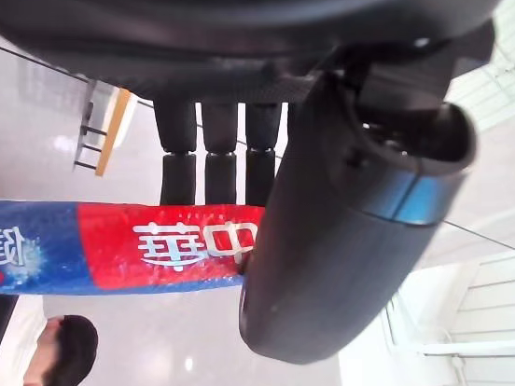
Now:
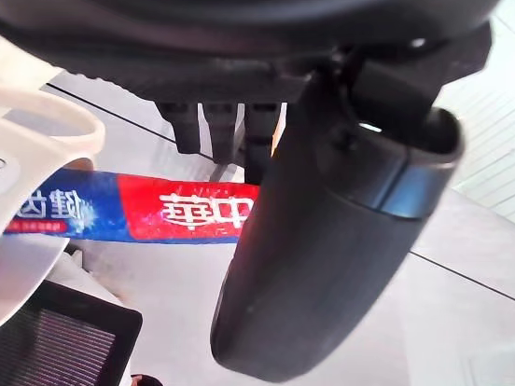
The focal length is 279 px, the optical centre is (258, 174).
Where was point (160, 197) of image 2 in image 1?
moved
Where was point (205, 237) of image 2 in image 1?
moved
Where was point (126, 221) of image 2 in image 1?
moved
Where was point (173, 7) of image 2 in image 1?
on the gripper
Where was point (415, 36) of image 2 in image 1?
on the gripper
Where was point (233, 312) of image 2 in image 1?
on the gripper
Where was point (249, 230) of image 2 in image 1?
on the gripper
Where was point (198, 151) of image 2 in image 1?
moved
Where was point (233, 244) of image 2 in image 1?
moved
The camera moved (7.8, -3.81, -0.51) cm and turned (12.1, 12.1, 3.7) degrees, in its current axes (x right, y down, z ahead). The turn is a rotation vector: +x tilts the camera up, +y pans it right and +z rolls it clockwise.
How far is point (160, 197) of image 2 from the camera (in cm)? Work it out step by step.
In image 1: it moved, so can't triangulate
Depth ≈ 5.2 cm
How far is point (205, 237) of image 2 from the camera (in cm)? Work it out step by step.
In image 1: it moved, so can't triangulate
Depth ≈ 5.8 cm
